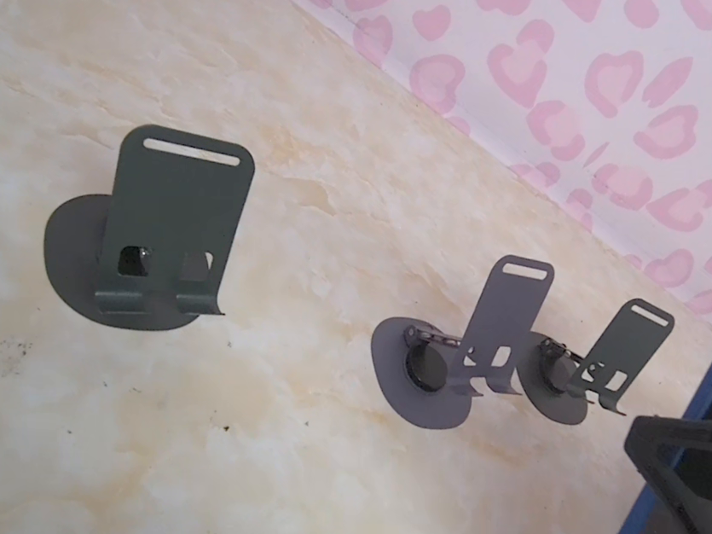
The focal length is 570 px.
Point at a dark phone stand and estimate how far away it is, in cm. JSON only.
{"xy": [634, 333], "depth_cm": 42.5}
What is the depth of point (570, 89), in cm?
60.8
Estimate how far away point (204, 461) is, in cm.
28.5
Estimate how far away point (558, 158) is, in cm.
66.2
